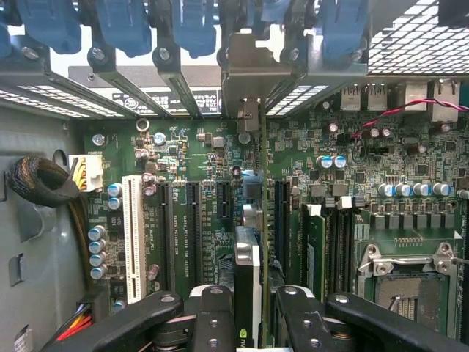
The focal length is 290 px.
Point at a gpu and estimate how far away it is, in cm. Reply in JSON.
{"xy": [247, 275], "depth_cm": 13.1}
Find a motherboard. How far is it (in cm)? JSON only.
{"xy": [204, 158], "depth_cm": 20.2}
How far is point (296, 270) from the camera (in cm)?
20.9
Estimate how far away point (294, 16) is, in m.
0.09
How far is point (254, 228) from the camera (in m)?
0.15
